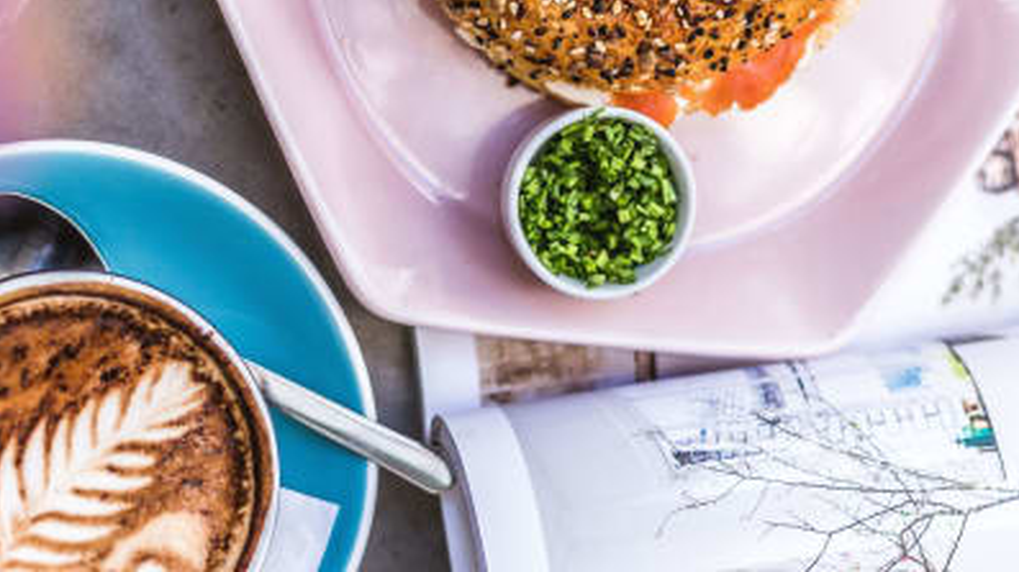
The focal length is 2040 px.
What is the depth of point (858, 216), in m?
0.487
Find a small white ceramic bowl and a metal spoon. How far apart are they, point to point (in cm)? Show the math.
Small white ceramic bowl: at (645, 270), depth ≈ 45.8 cm
Metal spoon: at (65, 244), depth ≈ 44.3 cm
Difference in the image plane ≈ 12.8 cm
Depth difference = 45.8 − 44.3 = 1.5 cm
Straight-line distance = √(difference in the image plane² + depth difference²) = √(12.8² + 1.5²) = 12.9 cm
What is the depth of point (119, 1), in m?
0.466
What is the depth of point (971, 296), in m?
0.506
